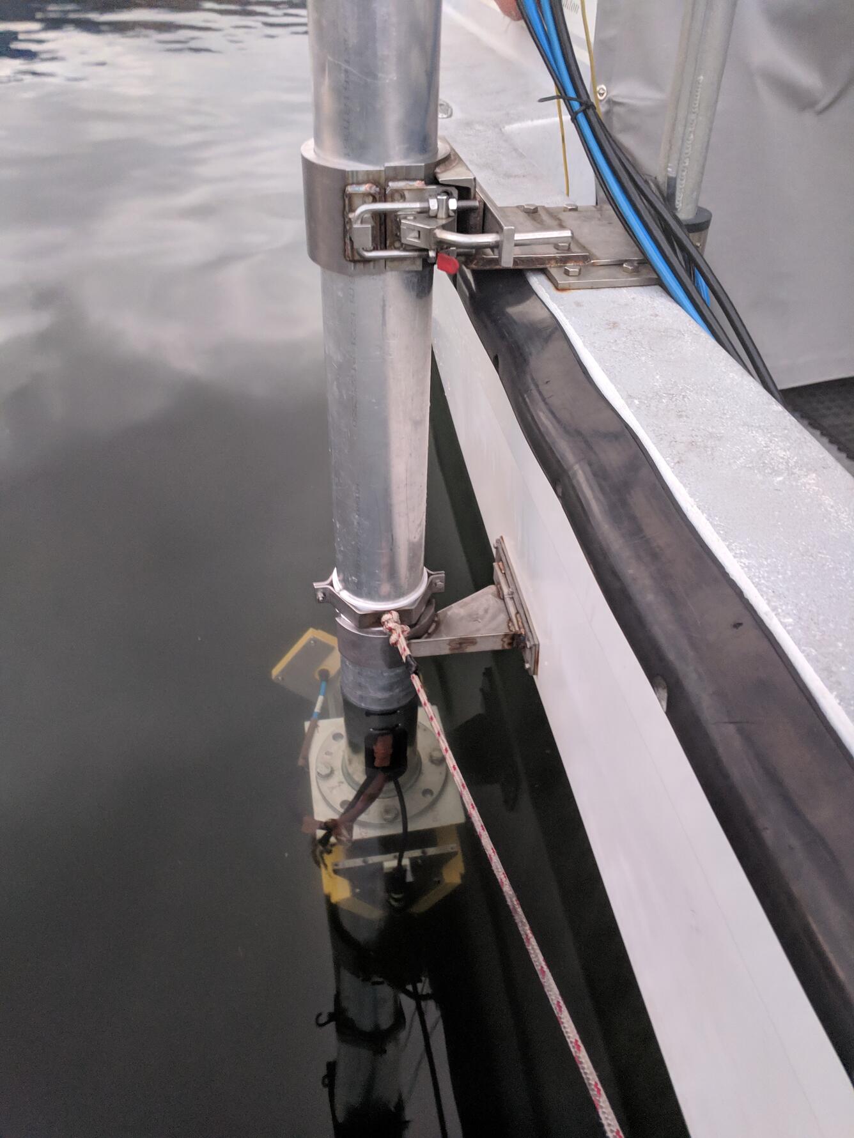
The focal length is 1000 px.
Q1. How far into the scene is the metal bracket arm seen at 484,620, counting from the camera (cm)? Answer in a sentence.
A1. The z-distance from the camera to the metal bracket arm seen at 484,620 is 131.9 cm.

